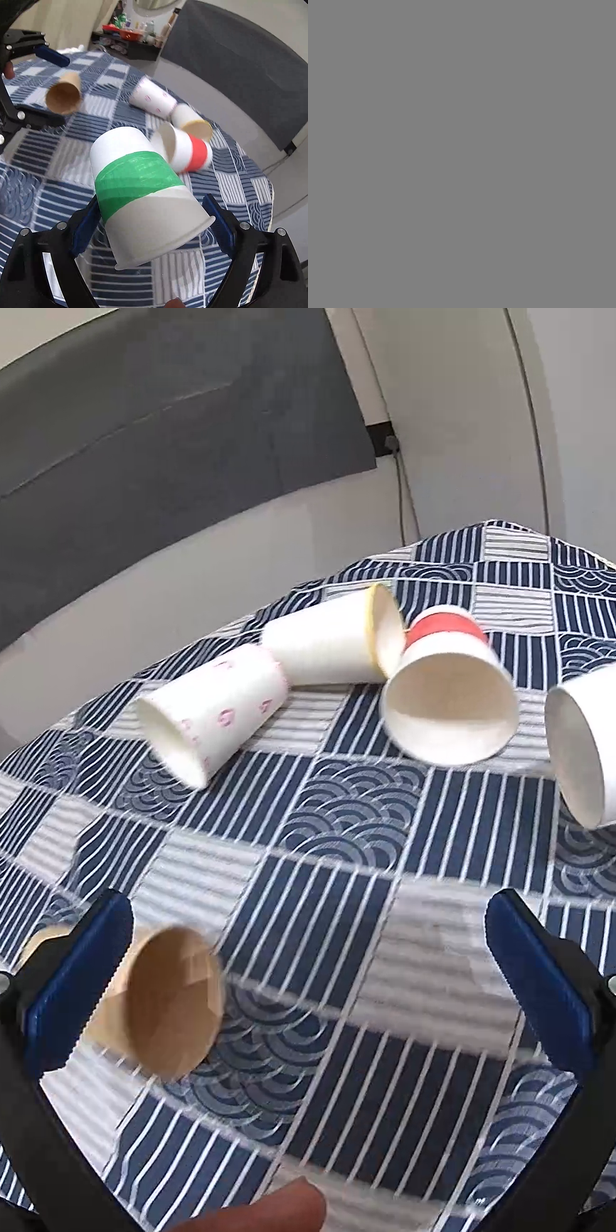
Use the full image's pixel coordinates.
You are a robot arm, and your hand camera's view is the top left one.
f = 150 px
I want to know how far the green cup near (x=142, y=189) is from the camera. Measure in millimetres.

73 mm.

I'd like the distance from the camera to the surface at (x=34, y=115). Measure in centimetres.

8.5 cm.

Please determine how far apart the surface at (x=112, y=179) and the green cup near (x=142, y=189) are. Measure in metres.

0.020 m.

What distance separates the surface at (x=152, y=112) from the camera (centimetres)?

31.2 cm.

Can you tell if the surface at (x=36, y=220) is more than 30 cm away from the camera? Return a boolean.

False

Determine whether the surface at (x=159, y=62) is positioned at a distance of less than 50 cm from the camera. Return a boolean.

False

